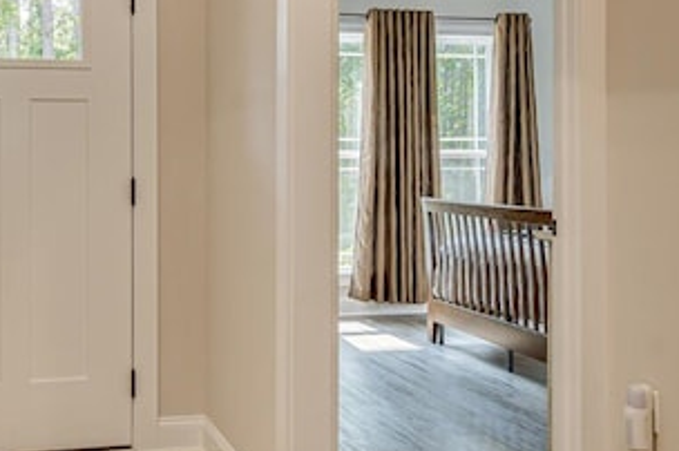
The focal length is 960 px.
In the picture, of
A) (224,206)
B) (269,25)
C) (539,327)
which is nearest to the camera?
(269,25)

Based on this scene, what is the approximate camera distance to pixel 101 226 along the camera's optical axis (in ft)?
12.1

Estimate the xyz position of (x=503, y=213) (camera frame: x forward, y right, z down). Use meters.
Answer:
(5.27, 0.87, -0.07)

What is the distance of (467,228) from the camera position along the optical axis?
573 centimetres

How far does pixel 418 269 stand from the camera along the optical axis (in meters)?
7.31

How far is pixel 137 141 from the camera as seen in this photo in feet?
12.1

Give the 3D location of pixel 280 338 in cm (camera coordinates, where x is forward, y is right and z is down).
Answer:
(277, -17, 32)

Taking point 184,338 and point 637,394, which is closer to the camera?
point 637,394

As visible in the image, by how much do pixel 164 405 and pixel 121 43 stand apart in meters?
1.43

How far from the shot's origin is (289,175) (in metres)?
2.69

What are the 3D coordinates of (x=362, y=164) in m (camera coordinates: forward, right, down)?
(7.19, 0.17, -0.46)

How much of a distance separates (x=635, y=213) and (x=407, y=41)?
14.6 ft

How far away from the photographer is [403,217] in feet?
23.7

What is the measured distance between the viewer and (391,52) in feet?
23.6

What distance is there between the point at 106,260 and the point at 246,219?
0.79 meters

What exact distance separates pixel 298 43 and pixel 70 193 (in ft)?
4.62

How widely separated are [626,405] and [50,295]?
6.77 ft

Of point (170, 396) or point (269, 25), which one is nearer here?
point (269, 25)

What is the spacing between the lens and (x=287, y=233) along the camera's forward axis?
2720mm

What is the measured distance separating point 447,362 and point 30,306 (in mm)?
2769

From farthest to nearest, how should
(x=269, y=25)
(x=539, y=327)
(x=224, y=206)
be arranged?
1. (x=539, y=327)
2. (x=224, y=206)
3. (x=269, y=25)

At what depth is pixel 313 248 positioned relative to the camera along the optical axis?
2.70m
